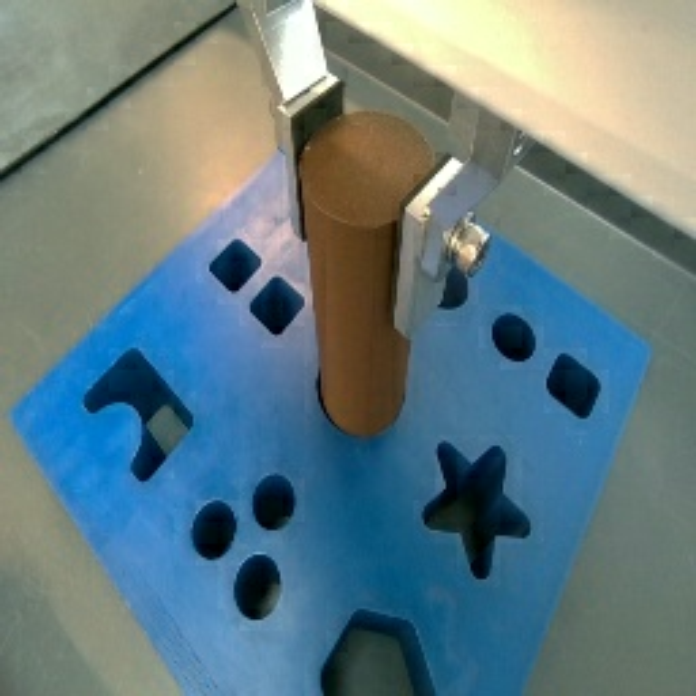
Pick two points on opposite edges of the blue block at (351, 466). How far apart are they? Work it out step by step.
Real size ≈ 24.8 cm
Endpoints: (63, 359), (575, 550)
Size in the image = √((575 − 63)² + (550 − 359)²) = 546 px
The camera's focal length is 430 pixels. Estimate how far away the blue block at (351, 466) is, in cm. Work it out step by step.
Depth = focal length × real size ÷ size in the image = 430 × 24.8 ÷ 546 = 19.5 cm
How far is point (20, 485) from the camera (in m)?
0.236
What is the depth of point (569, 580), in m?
0.219
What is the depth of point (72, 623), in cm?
20.8
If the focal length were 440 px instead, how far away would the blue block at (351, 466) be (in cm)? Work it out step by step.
Depth = focal length × real size ÷ size in the image = 440 × 24.8 ÷ 546 = 20.0 cm
